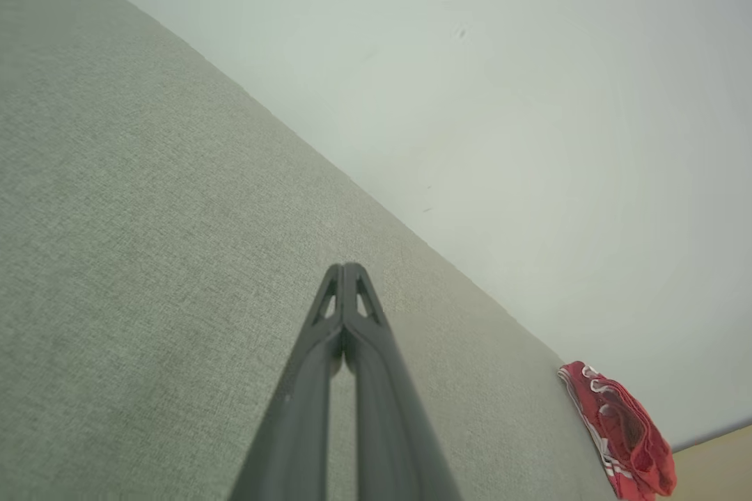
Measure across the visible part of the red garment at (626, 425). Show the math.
Actual size ≈ 8.0 cm
Edge pixels: (594, 441), (648, 415)
Apparent size = √((648 − 594)² + (441 − 415)²) = 60 px
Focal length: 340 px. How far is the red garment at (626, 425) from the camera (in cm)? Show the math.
Distance from the camera = focal length × actual size / apparent size = 340 × 8.0 / 60 = 45.3 cm
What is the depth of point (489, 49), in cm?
52.5
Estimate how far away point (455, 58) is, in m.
0.54
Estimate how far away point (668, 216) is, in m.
0.66
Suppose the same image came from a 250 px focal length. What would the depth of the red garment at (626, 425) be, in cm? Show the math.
Distance from the camera = focal length × actual size / apparent size = 250 × 8.0 / 60 = 33.3 cm
